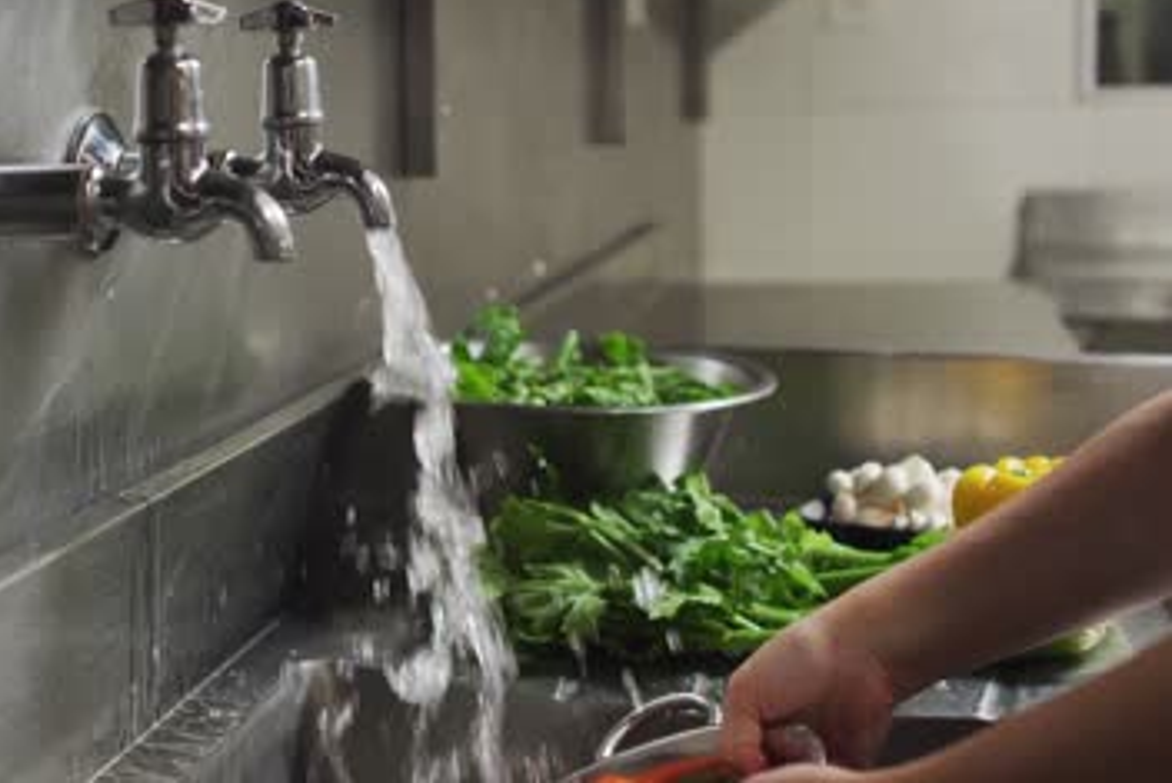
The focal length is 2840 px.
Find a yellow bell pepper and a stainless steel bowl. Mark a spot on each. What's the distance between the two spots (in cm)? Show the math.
Yellow bell pepper: pixel (997, 484), depth ≈ 215.9 cm
Stainless steel bowl: pixel (607, 434), depth ≈ 211.3 cm
Difference across the image ≈ 30.2 cm
Depth difference = 215.9 − 211.3 = 4.6 cm
Distance = √(difference across the image² + depth difference²) = √(30.2² + 4.6²) = 30.5 cm
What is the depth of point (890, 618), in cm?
169.4
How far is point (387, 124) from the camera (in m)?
2.41
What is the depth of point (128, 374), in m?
1.87
